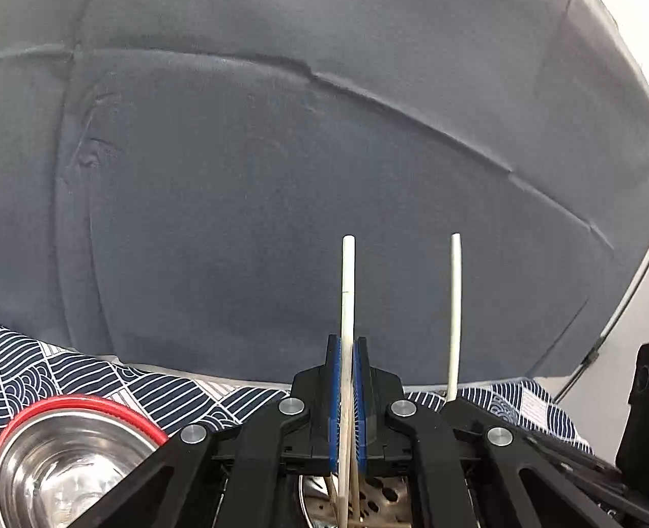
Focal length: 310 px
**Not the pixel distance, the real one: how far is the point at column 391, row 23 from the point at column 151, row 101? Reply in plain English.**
Straight-line distance, the point at column 391, row 23 to the point at column 151, row 101: 18.1 centimetres.

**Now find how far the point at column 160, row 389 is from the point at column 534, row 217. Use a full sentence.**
A string stretched from the point at column 534, row 217 to the point at column 160, row 389 would measure 45.0 centimetres.

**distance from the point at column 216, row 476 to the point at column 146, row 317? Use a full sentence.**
The distance separating the point at column 216, row 476 and the point at column 146, row 317 is roughly 24.6 centimetres.

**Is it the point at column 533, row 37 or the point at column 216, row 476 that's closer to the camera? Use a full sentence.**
The point at column 533, row 37 and the point at column 216, row 476 differ in depth, and the closer of them is the point at column 216, row 476.

